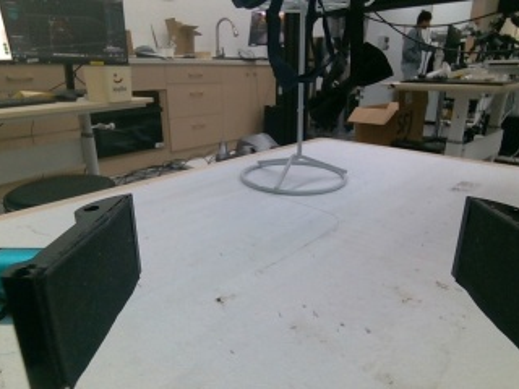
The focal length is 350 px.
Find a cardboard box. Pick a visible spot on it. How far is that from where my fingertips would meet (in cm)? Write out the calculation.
Where the fingertips would meet: at (291, 217), depth ≈ 11.4 cm
Cardboard box: at (107, 78), depth ≈ 145.3 cm
Ahead = object depth - fingertip depth = 145.3 - 11.4 = 133.9 cm
Right of the fingertips ≈ -64.6 cm
Down from the fingertips ≈ -48.8 cm
Distance = √(ahead² + right² + down²) = √(133.9² + (-64.6)² + (-48.8)²) = 156.5 cm
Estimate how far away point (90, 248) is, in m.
0.070
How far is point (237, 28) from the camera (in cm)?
352.6
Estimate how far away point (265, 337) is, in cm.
18.8
